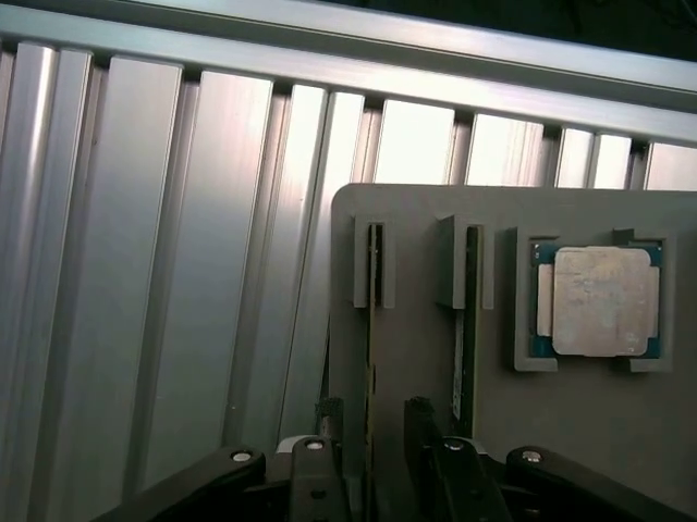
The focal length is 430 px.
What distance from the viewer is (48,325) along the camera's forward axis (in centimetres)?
18.4

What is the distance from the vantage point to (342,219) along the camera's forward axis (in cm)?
18.0

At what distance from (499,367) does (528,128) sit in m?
0.10

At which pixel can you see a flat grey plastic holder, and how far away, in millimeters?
(419, 213), 181 millimeters

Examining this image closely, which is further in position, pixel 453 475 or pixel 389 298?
pixel 389 298

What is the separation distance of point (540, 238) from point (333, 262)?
0.08 m

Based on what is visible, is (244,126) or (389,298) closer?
(389,298)

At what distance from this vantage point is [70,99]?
0.604 feet

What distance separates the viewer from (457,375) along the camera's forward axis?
0.556 feet

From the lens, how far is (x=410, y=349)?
18.1cm

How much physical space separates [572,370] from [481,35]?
15.0 cm

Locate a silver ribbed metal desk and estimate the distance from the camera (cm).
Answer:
(164, 273), 18.5 cm

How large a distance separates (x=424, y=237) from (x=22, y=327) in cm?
17.8

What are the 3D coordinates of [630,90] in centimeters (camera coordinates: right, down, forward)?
(12.6, -7.8, 18.9)

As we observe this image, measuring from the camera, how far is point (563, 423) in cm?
18.2

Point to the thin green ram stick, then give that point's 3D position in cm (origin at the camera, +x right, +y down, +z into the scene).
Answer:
(371, 327), at (0.9, 2.2, 15.5)

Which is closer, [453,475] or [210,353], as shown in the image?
[453,475]

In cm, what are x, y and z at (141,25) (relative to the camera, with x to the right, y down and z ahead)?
(-9.1, -10.6, 18.6)

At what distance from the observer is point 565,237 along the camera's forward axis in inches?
7.13

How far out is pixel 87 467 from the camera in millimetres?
184
